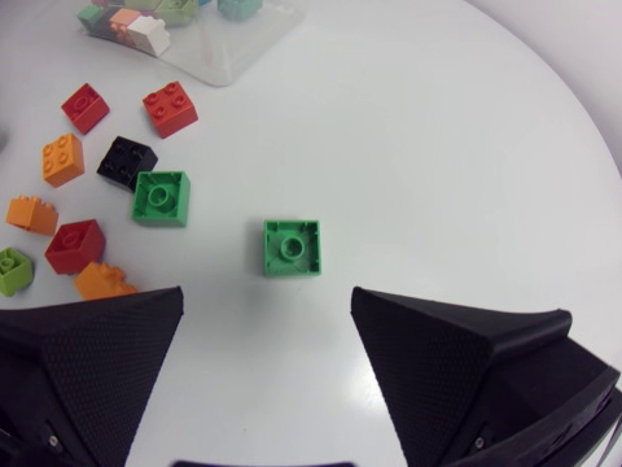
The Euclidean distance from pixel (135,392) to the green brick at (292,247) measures 12 cm.
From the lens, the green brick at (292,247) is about 17 cm away.
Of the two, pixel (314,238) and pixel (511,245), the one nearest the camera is pixel (314,238).
